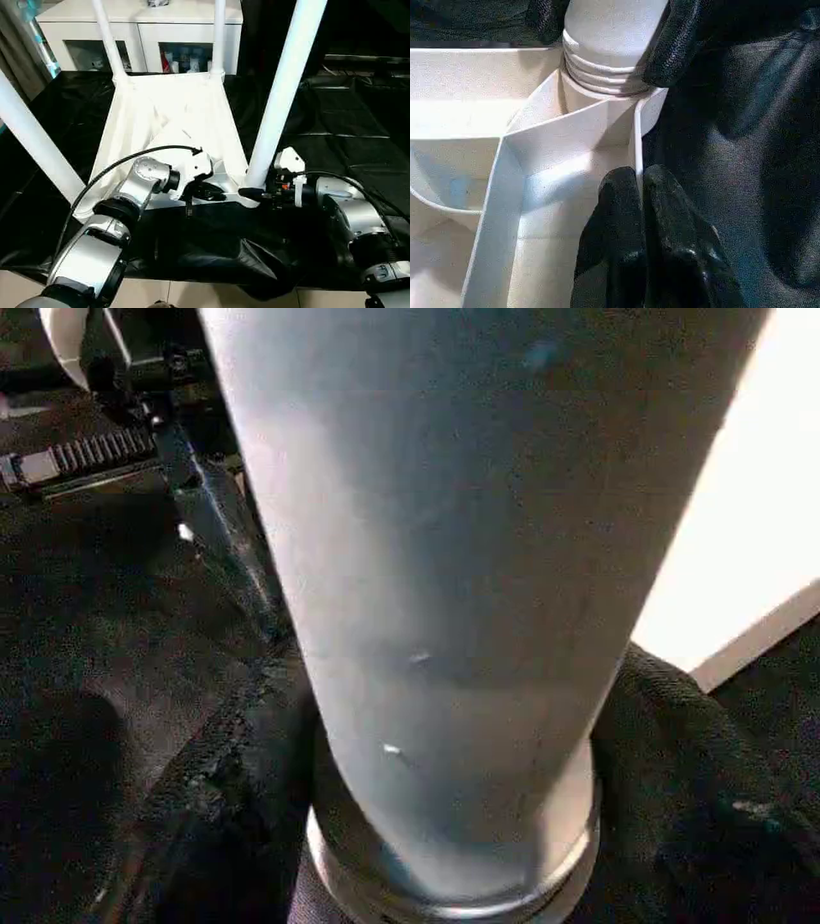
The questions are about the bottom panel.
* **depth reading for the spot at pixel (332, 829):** 8 centimetres
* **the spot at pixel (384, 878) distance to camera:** 8 centimetres
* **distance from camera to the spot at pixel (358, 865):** 8 centimetres
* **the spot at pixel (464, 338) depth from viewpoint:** 4 centimetres
